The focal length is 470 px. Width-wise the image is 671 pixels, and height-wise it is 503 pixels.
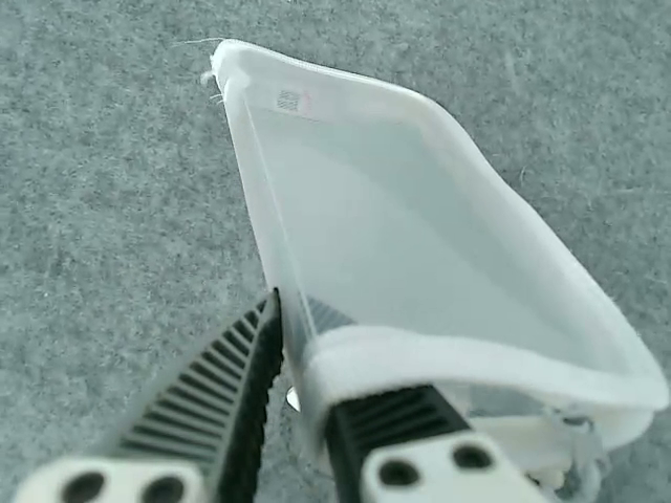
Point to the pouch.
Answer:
[419, 230]

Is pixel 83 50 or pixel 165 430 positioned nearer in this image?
pixel 165 430

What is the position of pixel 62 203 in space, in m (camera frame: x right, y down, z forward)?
(-0.142, -0.027, 0.247)

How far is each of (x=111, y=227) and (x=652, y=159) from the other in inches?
13.52

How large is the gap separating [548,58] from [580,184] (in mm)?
90

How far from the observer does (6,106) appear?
254mm

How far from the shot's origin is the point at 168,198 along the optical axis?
0.829 ft

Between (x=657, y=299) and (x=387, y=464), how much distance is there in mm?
286

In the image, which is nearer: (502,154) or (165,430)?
(165,430)

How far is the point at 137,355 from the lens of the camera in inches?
9.64

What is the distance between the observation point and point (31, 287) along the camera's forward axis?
24.2 centimetres

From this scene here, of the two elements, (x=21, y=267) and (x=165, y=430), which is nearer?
(x=165, y=430)

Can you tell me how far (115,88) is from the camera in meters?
0.26

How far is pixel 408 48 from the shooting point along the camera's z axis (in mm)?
307

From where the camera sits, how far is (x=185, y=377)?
0.316 ft

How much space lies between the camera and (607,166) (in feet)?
1.04

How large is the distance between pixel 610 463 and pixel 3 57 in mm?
414

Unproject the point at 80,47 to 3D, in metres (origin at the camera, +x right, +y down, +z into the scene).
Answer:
(-0.144, -0.117, 0.266)
